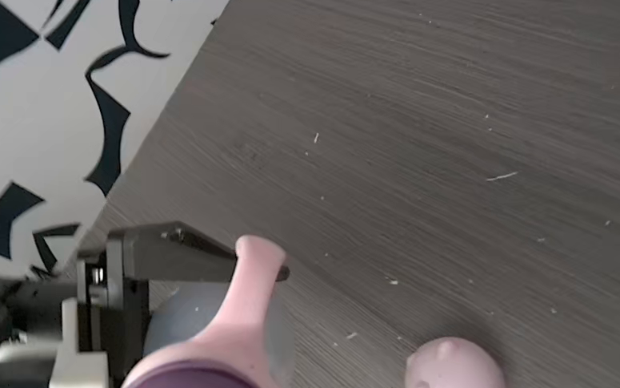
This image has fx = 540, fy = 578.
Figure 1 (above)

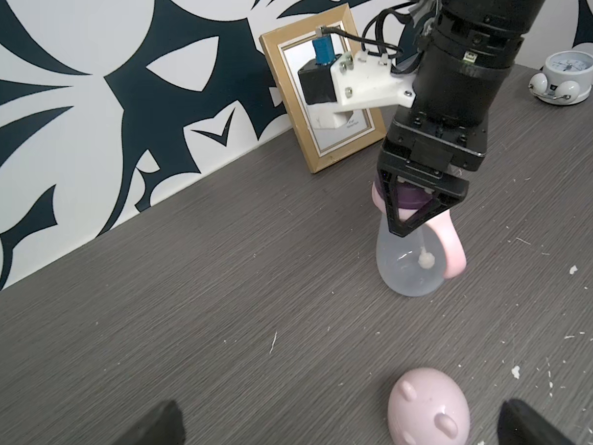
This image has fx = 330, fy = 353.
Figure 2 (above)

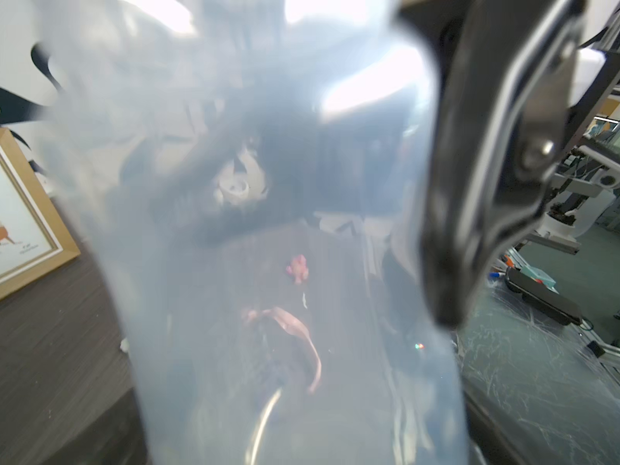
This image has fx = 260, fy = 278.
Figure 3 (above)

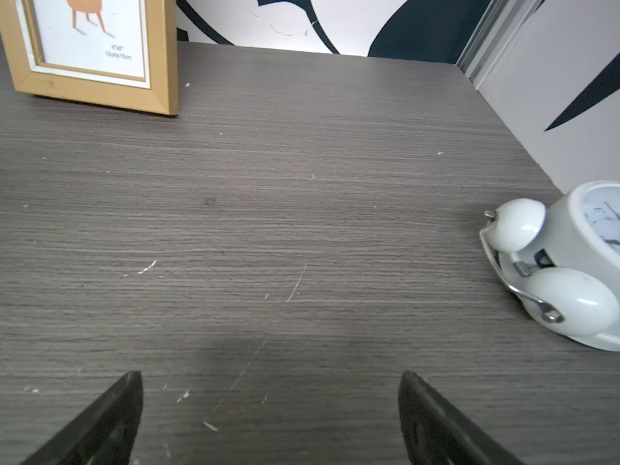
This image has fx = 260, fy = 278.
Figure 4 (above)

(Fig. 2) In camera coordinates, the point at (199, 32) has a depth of 53.2 cm.
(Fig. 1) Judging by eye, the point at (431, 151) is 53.1 cm from the camera.
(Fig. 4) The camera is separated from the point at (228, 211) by 18.0 cm.
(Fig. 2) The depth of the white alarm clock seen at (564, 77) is 49.7 cm.
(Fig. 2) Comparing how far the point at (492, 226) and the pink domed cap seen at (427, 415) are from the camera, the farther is the point at (492, 226).
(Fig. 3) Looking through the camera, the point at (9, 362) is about 29.1 cm away.
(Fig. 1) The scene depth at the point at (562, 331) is 42.0 cm.
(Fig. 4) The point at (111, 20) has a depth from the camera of 18.8 cm.
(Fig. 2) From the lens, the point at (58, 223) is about 53.7 cm away.
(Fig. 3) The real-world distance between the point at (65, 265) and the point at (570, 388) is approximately 93.2 cm.
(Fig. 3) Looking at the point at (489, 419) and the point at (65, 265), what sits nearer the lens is the point at (489, 419).
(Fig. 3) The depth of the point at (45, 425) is 26.1 cm.
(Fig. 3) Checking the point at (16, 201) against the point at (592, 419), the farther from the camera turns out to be the point at (592, 419).
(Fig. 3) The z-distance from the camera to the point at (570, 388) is 52.8 cm.
